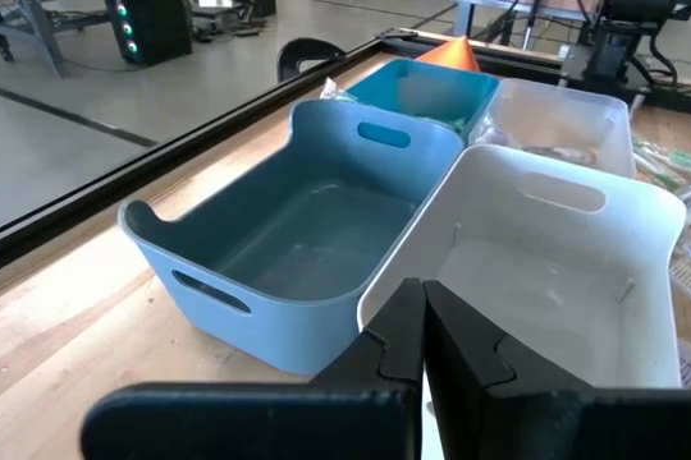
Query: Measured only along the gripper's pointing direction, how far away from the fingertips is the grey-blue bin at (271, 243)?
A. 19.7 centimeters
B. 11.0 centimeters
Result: A
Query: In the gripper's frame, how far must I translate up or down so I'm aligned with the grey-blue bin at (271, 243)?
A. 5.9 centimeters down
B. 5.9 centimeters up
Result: A
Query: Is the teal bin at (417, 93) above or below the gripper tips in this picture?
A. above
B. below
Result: A
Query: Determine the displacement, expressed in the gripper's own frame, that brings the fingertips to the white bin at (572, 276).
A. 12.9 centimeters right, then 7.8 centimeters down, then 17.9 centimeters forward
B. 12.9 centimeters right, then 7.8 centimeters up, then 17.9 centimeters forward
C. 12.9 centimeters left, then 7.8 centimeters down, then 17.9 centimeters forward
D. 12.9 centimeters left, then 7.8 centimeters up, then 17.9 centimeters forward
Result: A
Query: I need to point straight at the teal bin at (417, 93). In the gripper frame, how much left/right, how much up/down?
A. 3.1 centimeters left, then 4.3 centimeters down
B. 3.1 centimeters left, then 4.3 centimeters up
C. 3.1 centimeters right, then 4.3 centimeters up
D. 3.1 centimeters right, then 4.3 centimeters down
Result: C
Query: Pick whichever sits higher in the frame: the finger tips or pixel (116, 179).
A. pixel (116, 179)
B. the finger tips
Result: A
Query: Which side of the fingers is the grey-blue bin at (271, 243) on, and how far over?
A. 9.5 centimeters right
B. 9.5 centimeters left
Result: B
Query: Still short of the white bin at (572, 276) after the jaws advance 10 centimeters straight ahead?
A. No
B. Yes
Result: B
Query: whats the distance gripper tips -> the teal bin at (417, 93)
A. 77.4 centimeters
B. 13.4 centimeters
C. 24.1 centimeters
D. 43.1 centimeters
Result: D
